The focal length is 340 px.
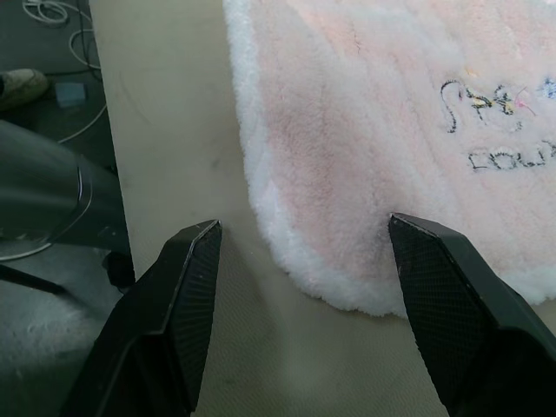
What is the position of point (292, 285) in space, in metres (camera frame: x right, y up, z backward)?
(0.005, -0.022, -0.098)

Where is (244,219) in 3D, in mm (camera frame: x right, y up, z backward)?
(-9, -4, -103)

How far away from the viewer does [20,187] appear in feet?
0.901

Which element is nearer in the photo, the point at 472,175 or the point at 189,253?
the point at 189,253

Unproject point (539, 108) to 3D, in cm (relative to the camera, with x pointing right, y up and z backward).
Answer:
(10.5, 3.9, -13.4)

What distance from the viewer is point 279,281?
0.323ft

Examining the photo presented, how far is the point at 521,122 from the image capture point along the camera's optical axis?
0.427 ft

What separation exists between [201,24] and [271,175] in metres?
0.072

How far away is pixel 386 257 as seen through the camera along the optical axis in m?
0.098

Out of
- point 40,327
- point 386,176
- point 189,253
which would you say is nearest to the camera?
point 189,253

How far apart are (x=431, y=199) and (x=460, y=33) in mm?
81

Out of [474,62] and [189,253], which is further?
[474,62]

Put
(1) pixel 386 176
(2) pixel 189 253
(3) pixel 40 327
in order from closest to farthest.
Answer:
(2) pixel 189 253 < (1) pixel 386 176 < (3) pixel 40 327

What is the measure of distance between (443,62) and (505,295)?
0.345ft

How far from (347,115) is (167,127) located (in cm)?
5.9

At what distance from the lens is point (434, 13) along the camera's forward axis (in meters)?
0.141

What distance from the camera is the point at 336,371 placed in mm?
92

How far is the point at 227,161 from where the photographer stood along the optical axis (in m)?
0.108

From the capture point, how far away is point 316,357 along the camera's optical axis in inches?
3.65

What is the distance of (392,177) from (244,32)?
7.5cm

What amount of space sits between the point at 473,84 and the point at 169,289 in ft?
0.443

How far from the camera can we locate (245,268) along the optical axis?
0.099 m

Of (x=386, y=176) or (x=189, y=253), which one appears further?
(x=386, y=176)
